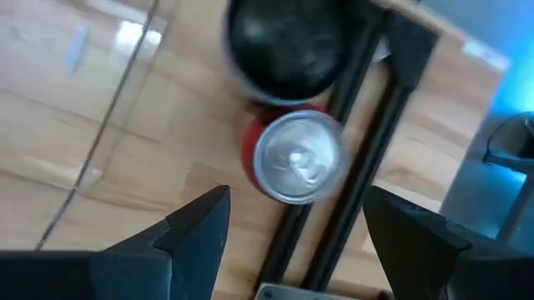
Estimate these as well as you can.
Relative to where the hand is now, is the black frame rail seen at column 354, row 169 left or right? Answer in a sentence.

Aligning the TCP with the black frame rail seen at column 354, row 169 requires a shift to the right.

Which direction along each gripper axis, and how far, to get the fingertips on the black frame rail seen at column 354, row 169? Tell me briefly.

You'd move 7.7 centimetres right, 6.5 centimetres down and 16.8 centimetres forward.

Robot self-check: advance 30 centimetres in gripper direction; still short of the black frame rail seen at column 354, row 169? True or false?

false

